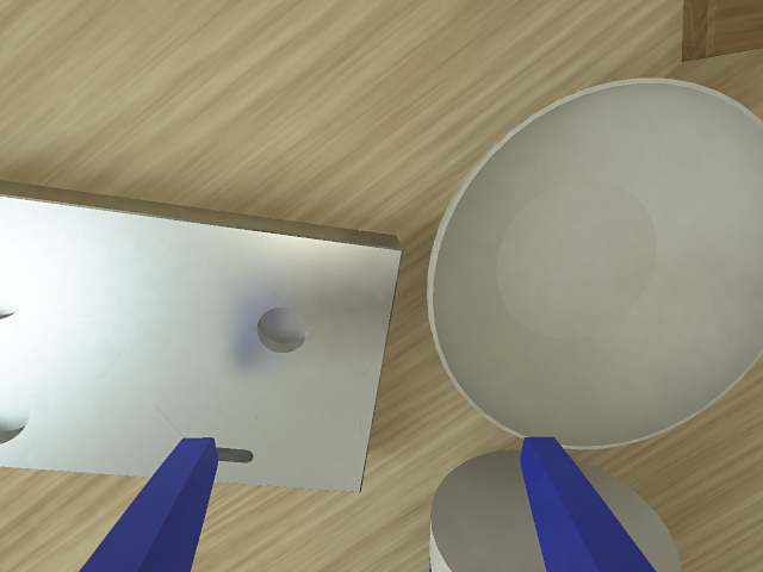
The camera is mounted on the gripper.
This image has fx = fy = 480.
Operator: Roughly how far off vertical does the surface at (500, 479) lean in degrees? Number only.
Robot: 0
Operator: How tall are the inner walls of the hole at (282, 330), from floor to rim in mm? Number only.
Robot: 6
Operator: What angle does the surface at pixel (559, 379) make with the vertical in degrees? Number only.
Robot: 61
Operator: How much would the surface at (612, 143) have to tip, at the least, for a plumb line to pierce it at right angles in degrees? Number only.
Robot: 29
